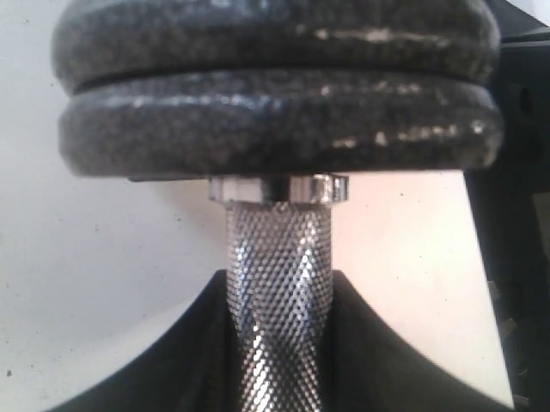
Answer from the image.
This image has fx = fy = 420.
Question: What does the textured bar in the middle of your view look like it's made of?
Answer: It looks like it's made of shiny metal.

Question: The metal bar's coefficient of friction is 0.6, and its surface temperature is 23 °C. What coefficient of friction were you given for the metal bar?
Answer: The metal bar's coefficient of friction is 0.6.

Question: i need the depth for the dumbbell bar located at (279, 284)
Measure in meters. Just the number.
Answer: 0.084

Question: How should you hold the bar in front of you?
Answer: Firmly, around its textured section.

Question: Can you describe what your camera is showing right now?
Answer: A shiny metal bar with a textured grip runs up the middle of the view from the bottom edge, with a smooth collar at its upper end. Two thick, glossy black rounded shapes stretch across the top of the picture. Behind everything is a pale, lightly speckled surface, with a dark structure along the right side.

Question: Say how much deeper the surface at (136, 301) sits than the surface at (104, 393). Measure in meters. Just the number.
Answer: 0.075

